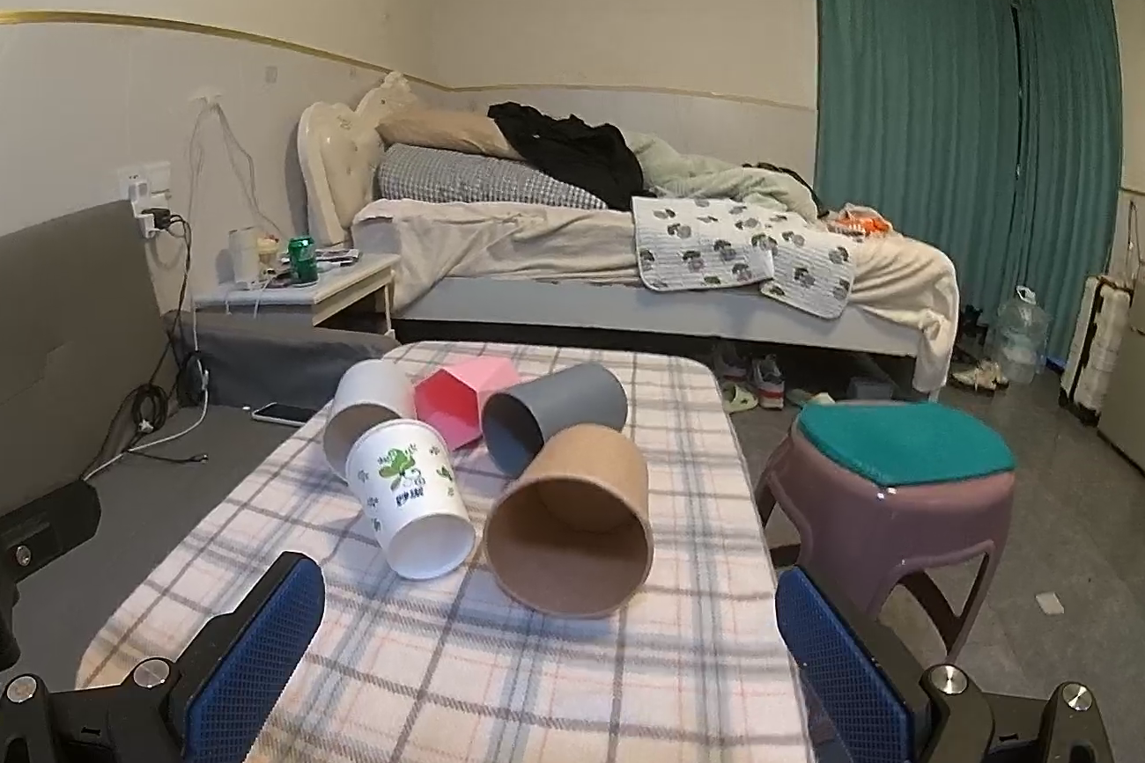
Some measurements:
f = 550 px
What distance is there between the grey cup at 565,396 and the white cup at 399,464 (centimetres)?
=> 14.0
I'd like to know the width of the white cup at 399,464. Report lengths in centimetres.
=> 5.6
